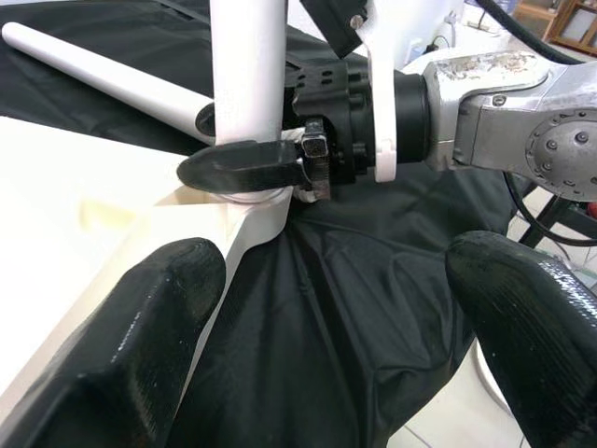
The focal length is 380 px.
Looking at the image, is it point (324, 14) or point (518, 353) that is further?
point (324, 14)

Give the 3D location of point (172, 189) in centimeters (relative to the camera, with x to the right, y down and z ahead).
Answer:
(-5.9, -1.6, 17.4)

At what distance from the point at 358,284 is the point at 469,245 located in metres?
0.105

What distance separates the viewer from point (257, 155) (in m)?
0.155

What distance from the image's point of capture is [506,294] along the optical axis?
73 millimetres

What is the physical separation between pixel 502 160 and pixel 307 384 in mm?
130

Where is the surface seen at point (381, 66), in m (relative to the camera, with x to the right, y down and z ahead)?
(0.032, -0.063, 0.150)

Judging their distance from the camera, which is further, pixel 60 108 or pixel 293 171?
pixel 60 108

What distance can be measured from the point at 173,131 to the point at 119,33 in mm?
189

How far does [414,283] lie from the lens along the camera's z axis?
199 millimetres

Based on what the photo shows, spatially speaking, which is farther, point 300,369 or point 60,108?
point 60,108

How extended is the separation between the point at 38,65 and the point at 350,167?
0.871 feet

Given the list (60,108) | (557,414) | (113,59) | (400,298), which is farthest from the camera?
(113,59)

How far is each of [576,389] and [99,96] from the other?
30.3 centimetres

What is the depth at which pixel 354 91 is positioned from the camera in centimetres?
16.6

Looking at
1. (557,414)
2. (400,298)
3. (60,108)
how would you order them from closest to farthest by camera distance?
(557,414)
(400,298)
(60,108)

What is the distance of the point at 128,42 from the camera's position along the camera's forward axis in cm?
35.6

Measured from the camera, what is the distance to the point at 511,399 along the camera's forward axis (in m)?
0.072

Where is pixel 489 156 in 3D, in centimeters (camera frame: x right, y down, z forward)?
(8.6, -3.2, 17.4)

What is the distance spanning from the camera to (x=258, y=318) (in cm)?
16.8

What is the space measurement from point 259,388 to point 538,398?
0.344 feet

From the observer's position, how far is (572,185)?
16.2 centimetres

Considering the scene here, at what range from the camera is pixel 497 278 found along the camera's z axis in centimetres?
7.6
